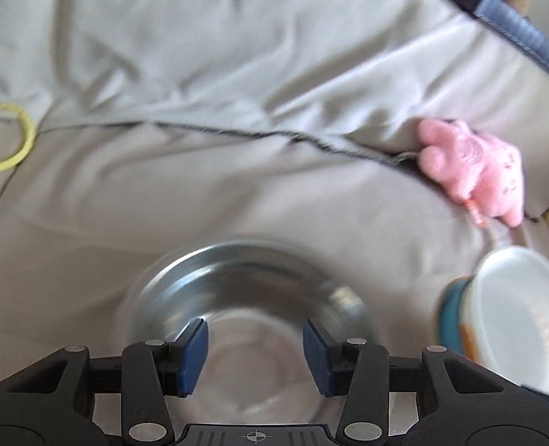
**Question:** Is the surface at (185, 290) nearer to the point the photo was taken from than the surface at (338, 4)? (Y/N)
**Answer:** Y

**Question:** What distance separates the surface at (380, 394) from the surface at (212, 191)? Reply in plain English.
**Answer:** approx 33.7 cm

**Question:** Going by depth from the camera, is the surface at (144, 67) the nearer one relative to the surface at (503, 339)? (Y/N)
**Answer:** N

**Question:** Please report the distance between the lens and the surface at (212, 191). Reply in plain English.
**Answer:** Roughly 39.0 cm from the viewpoint.

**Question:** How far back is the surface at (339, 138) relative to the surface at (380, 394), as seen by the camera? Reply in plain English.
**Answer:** It's 47.9 cm deeper.

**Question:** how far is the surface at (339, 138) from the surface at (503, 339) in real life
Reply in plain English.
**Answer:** That's roughly 37.8 cm.

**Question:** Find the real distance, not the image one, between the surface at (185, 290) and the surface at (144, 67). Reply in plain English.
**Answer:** It's about 34.6 cm.

